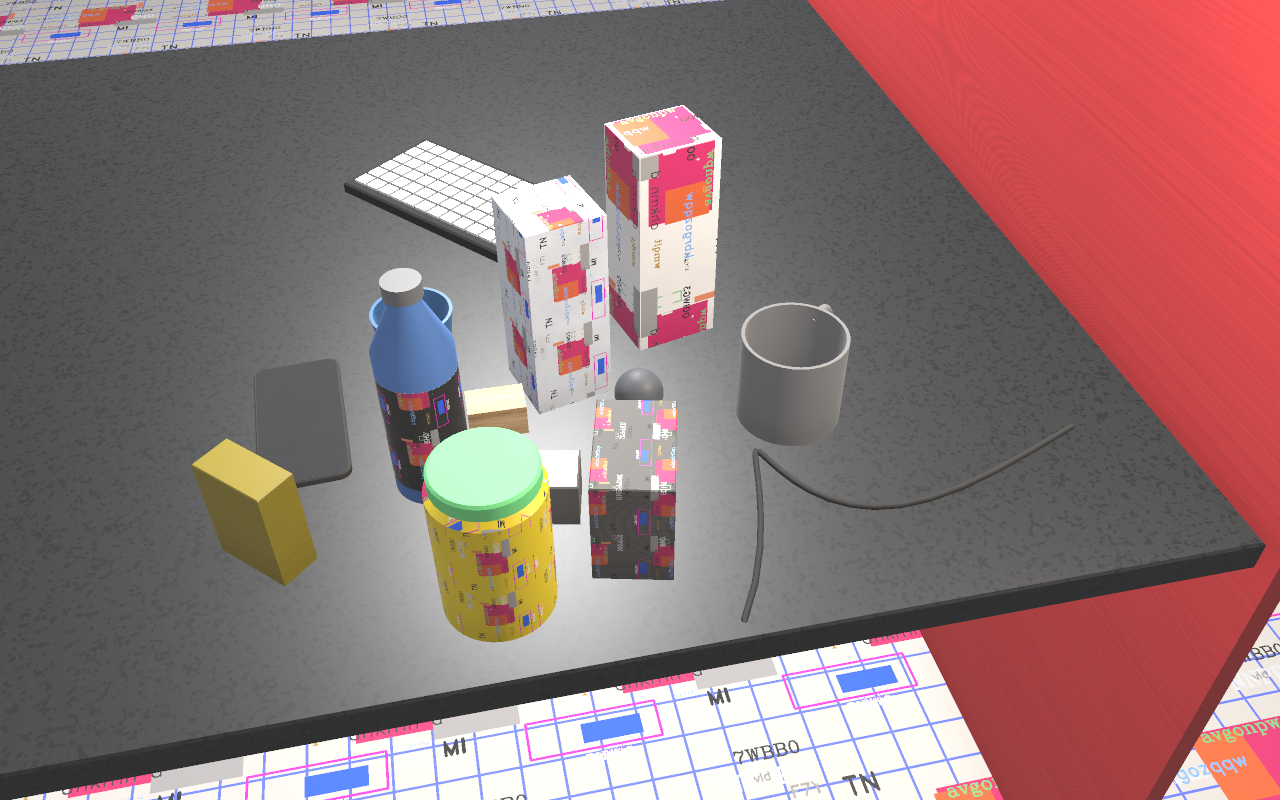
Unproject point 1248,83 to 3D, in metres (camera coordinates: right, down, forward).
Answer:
(0.454, -0.236, 0.833)

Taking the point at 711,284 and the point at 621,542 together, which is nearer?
the point at 621,542

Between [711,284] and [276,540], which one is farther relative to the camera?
[711,284]

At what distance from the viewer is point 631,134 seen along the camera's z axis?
945 mm

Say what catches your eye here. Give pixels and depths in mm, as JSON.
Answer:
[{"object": "box", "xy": [633, 489], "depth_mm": 779}, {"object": "mug", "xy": [788, 391], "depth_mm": 911}]

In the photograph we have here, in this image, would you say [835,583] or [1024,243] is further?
[1024,243]

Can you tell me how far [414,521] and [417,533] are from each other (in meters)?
0.013

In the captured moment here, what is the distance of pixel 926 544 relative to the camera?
0.868 m

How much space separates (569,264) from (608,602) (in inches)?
10.62

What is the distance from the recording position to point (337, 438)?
0.948 meters

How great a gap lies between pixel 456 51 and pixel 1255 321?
42.60 inches

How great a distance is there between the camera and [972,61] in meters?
1.237

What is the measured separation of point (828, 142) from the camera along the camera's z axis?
1347 millimetres

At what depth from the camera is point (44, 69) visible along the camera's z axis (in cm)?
150.5

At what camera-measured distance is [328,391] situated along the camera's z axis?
3.259 feet

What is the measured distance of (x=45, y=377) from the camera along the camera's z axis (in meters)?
1.022

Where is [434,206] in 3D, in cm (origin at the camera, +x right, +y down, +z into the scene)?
(-22.3, -21.0, 121.1)

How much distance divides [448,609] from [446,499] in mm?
118
